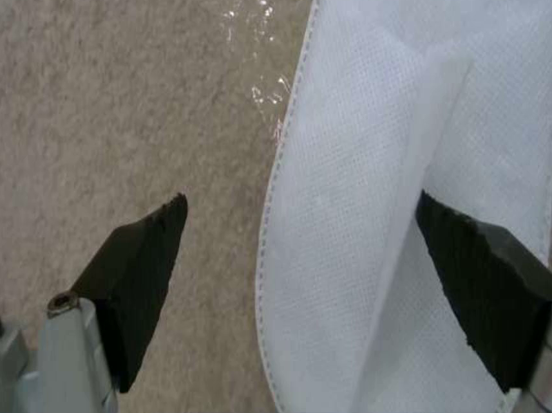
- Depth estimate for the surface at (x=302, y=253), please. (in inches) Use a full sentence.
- Measured from the camera, the surface at (x=302, y=253) is 5.6 in away.
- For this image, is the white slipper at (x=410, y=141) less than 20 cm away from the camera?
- yes
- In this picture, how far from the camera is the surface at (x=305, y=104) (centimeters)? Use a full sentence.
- The distance from the camera to the surface at (x=305, y=104) is 14.7 cm.
